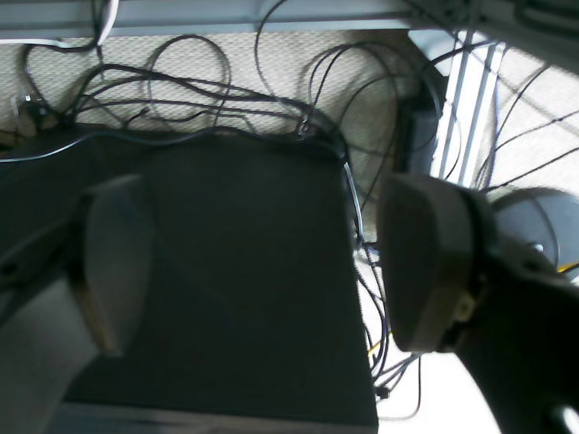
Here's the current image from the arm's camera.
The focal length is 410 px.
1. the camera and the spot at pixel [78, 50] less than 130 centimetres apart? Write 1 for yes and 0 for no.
1
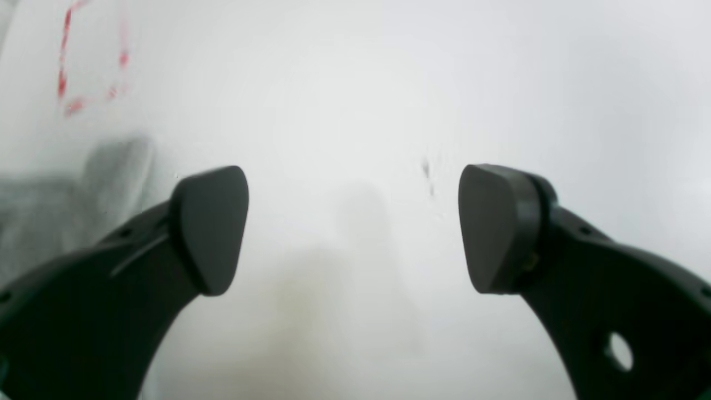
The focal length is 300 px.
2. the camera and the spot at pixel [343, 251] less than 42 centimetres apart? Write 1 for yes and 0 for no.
1
